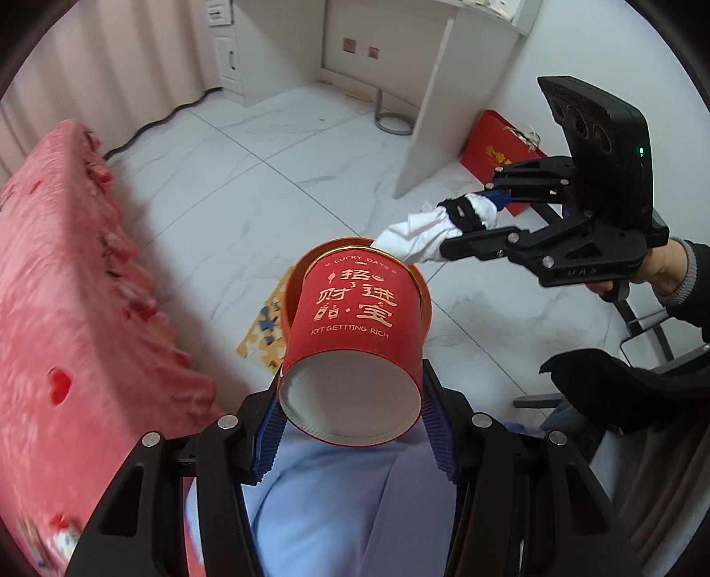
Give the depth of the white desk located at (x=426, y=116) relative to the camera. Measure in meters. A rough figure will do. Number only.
0.60

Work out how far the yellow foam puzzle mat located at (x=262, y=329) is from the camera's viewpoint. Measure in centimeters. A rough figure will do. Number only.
70

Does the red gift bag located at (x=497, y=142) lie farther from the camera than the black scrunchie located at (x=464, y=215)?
yes

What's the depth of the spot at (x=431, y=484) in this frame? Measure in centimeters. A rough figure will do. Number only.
17

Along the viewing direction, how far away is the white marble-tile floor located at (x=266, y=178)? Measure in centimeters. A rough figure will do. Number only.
92

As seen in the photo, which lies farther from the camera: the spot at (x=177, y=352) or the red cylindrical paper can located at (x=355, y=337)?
spot at (x=177, y=352)

